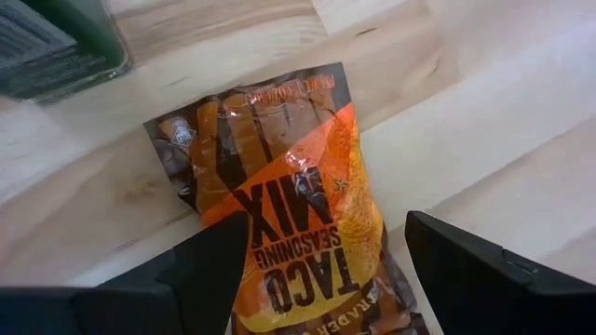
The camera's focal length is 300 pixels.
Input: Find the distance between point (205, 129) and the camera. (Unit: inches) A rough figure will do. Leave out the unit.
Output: 4
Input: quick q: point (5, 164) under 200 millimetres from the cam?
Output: yes
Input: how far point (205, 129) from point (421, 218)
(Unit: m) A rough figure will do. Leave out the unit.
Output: 0.08
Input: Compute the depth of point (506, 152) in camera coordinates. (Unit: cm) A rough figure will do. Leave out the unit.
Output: 14
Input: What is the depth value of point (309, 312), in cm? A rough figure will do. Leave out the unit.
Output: 12
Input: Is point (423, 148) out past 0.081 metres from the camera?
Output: yes
